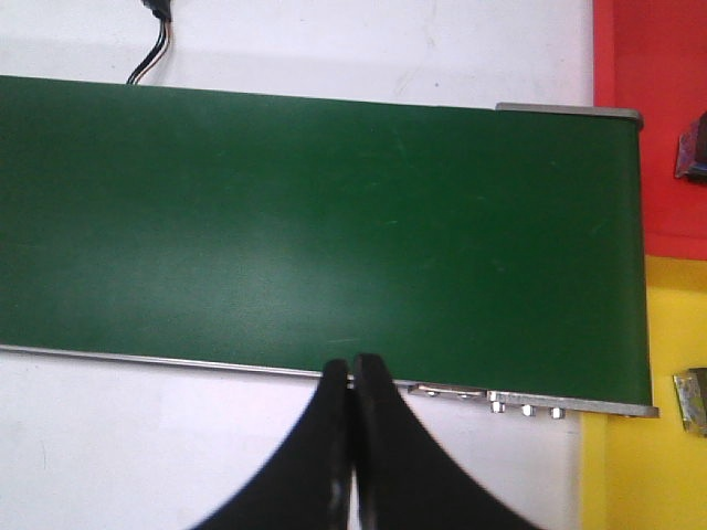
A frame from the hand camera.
side shift to align with the red plastic tray at (x=649, y=41):
20.3 centimeters right.
gripper advance to level with the red plastic tray at (x=649, y=41):
31.4 centimeters.
